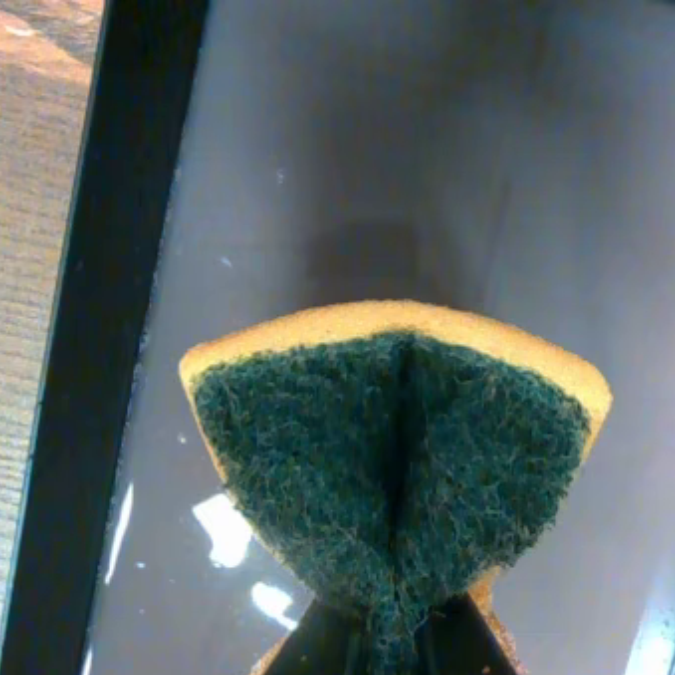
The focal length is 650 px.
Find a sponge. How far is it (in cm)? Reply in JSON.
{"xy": [399, 419], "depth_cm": 8.8}
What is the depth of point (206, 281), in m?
0.172
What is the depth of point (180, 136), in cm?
16.5
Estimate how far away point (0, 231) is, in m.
0.169
